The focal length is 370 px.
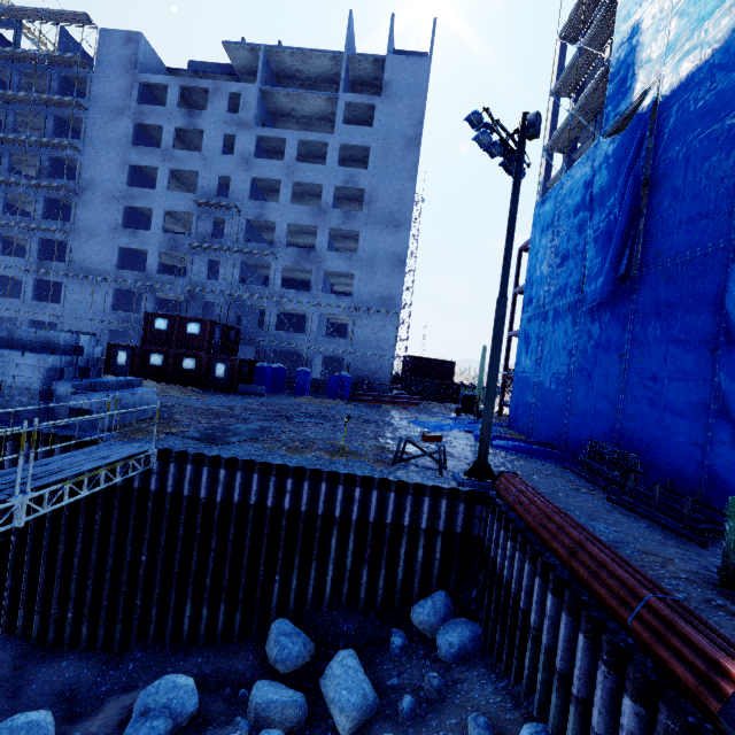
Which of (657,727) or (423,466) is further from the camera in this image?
(423,466)

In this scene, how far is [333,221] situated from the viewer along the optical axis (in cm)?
3462

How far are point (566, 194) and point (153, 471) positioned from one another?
80.6 ft

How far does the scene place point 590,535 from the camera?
21.1 ft

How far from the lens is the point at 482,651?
8.91 metres

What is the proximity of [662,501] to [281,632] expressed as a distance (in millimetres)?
10984

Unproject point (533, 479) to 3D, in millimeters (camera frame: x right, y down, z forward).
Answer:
(5729, 3866, 12688)

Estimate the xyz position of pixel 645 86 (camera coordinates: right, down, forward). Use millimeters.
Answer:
(11568, -11664, 15266)

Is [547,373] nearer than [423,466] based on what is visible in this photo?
No

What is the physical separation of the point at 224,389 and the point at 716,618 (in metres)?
26.6

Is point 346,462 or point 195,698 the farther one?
point 346,462

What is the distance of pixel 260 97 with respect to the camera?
35625 millimetres

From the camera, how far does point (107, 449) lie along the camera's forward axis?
32.9 feet

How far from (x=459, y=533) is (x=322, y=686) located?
16.2 ft

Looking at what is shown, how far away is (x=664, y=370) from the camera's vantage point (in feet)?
40.6

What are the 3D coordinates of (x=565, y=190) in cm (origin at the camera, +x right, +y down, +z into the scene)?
(1164, -1043, 2159)

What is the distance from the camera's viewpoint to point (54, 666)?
10.3 m

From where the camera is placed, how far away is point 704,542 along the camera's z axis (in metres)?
8.27

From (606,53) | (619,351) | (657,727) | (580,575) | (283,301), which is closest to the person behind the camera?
(657,727)

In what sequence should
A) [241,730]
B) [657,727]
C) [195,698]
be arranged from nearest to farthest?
[657,727], [241,730], [195,698]

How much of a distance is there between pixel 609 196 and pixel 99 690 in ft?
82.5

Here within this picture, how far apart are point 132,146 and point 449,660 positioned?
45.9 m

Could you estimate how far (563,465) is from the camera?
49.2 ft
